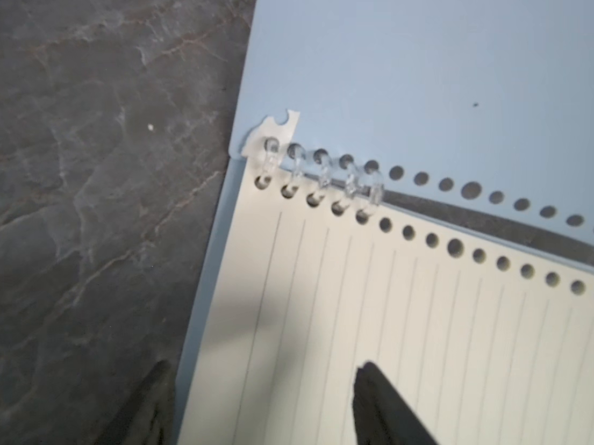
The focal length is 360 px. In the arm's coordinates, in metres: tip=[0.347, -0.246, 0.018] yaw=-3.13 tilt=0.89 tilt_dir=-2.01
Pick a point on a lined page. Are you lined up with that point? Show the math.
Lined page: pixel (558, 388)
Where the gripper would land if lowered vertically: (248, 366)
Error right in the image ≈ 0.110 m
Error up in the image ≈ -0.012 m
Image right, in the arm's axes = (cos(yaw), sin(yaw)) = (cos(-3.13), sin(-3.13)) = (-1.000, -0.012)
Image up, in the arm's axes = (-sin(yaw), cos(yaw)) = (0.012, -1.000)
Move = error right × image right + error up × image up = 0.110 × (-1.000, -0.012) + (-0.012) × (0.012, -1.000) = (-0.110, 0.011) m
Goal = tip + move = (0.347, -0.246) + (-0.110, 0.011) = (0.237, -0.235) m
Distance to move = √((-0.110)² + 0.011²) = 0.111 m
Lined up (within 0.02 m)? 0.111 ≥ 0.02, so no
